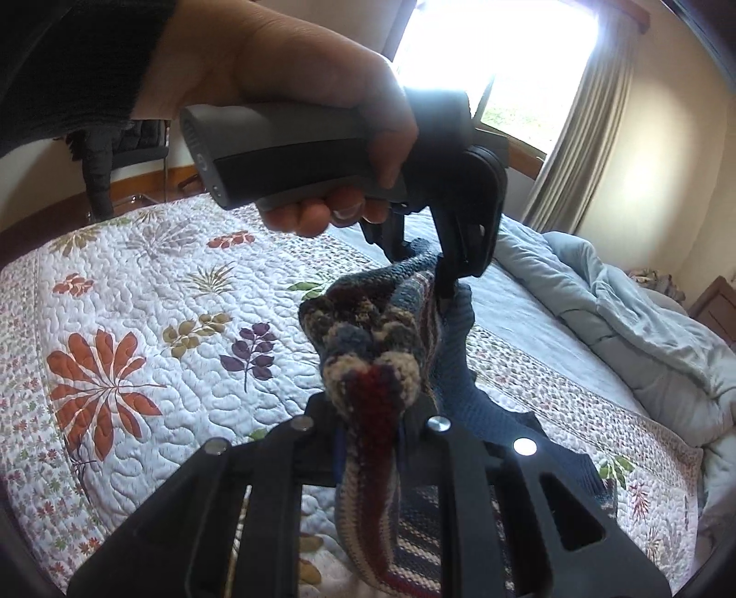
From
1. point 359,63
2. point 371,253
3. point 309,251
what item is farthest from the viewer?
point 371,253

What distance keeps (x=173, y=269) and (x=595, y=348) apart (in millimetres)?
994

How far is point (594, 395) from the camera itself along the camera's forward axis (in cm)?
44.0

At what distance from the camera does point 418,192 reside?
15.0 cm

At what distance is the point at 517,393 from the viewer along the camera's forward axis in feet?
1.342

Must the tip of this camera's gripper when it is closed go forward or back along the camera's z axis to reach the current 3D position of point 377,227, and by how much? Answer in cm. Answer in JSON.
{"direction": "forward", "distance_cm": 9.9}

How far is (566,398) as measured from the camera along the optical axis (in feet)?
1.386

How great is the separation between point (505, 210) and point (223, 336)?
1.815m

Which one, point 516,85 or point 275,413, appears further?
point 516,85

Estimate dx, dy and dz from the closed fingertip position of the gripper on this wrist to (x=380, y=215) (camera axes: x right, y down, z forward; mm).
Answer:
(5, -86, 25)

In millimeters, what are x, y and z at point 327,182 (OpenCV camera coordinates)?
(-17, -48, 106)

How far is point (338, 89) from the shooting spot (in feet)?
0.266

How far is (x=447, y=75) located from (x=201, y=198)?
191.8 cm

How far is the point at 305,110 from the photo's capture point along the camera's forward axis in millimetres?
83

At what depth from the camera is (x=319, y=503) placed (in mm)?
196

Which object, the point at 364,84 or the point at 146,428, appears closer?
the point at 364,84

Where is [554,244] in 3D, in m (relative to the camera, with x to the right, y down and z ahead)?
(0.799, -0.248, 1.018)

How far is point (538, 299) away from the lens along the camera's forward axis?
30.36 inches

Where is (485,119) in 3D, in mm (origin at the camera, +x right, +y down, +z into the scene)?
(807, -1265, 1539)

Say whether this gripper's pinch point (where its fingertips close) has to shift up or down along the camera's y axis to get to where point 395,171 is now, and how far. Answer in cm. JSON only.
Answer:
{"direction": "up", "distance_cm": 9.9}

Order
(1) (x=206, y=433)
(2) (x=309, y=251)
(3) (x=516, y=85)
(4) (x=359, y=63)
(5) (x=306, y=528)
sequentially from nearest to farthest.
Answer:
(4) (x=359, y=63) < (5) (x=306, y=528) < (1) (x=206, y=433) < (2) (x=309, y=251) < (3) (x=516, y=85)

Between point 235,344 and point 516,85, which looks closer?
point 235,344

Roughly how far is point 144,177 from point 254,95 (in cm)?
227.2

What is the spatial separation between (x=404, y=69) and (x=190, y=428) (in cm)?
236.5

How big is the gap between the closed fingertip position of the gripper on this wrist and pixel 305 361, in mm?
224

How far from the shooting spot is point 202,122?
0.062m

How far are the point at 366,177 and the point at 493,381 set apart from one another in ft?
1.338
